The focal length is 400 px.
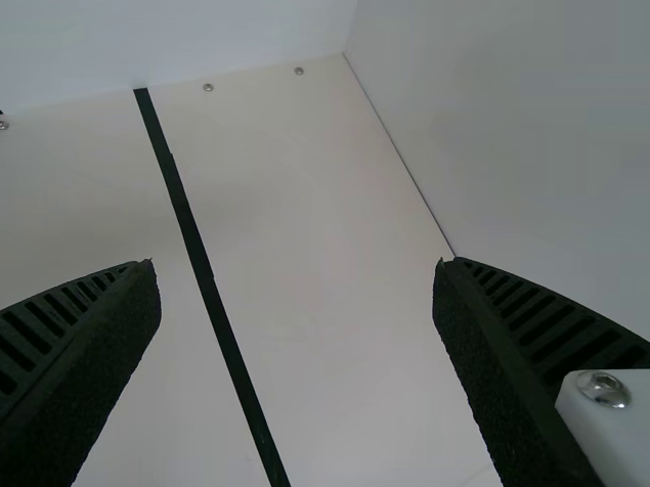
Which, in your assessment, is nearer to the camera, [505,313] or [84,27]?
[505,313]

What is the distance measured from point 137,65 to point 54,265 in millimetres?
273

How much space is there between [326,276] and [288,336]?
0.086 metres

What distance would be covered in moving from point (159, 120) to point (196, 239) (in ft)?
0.602

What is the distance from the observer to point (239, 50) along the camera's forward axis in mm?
562

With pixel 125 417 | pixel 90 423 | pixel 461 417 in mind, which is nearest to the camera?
pixel 90 423

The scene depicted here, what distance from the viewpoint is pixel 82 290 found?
0.313 ft

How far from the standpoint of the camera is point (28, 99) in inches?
19.53

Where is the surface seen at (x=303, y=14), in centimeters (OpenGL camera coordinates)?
(-3.0, 31.7, -55.4)

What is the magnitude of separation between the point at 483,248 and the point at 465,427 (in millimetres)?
209

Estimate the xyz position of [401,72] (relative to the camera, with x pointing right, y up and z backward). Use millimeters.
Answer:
(102, 227, -531)

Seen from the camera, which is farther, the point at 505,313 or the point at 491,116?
the point at 491,116

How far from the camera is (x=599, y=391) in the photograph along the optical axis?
2.37 inches

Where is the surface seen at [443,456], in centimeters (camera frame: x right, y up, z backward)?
(13.0, -23.4, -43.7)

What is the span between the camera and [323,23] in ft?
1.909

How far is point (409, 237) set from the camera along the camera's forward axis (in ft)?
1.767

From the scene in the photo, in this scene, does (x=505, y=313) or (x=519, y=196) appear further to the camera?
(x=519, y=196)

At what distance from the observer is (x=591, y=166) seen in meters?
0.337

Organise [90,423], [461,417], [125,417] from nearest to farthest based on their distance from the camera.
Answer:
[90,423] → [125,417] → [461,417]

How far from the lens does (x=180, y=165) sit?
515mm

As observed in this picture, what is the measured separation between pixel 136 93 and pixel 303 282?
34.7cm

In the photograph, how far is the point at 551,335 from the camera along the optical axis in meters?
0.077

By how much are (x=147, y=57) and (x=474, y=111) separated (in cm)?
41.0
